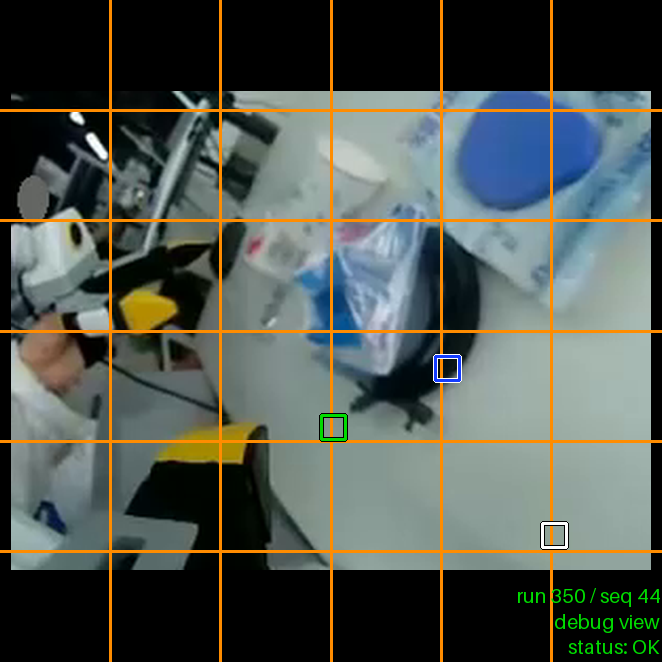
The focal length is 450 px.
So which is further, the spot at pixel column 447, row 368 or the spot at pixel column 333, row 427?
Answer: The spot at pixel column 333, row 427
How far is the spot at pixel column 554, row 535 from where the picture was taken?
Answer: ~0.160 meters
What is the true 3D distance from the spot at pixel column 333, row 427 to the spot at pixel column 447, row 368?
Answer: ~0.122 meters
